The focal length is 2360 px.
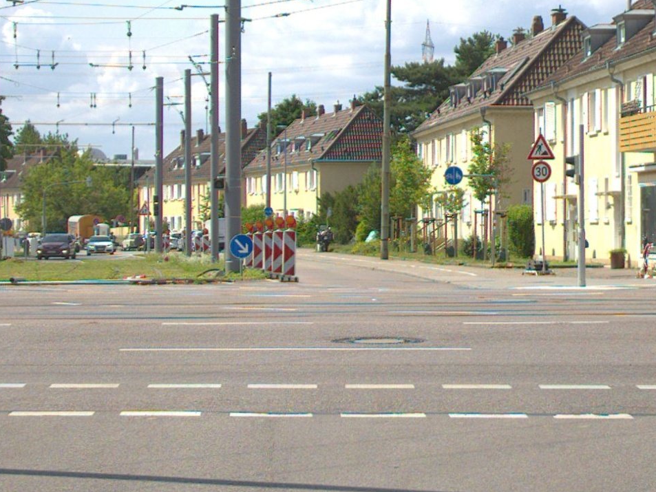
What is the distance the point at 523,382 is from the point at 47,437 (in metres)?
4.65

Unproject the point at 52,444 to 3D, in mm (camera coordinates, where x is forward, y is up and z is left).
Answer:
(13853, -1152, 1605)

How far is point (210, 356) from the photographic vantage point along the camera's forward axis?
19729 millimetres

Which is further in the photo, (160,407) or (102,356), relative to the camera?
(102,356)

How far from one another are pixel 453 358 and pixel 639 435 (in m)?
5.11

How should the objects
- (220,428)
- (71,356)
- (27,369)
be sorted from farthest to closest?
1. (71,356)
2. (27,369)
3. (220,428)

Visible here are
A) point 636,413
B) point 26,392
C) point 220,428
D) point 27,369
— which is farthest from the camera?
point 27,369

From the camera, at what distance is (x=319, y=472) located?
492 inches

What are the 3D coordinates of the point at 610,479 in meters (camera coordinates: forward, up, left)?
(12.65, -1.25, -1.52)

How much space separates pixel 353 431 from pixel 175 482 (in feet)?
8.88

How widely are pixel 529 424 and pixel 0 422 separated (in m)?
3.35

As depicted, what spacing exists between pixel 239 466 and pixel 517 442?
203cm

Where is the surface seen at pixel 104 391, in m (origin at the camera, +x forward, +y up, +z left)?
(16.63, -1.02, 1.57)

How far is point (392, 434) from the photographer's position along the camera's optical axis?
14.3 meters

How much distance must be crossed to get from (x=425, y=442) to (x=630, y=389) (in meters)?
3.46

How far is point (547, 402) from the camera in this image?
16.1 metres

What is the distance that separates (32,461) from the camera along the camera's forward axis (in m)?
13.0

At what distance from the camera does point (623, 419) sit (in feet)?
49.7

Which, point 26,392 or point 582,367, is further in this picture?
point 582,367

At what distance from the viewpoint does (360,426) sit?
577 inches

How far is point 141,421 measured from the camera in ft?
49.2

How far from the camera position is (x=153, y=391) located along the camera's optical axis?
1676 centimetres
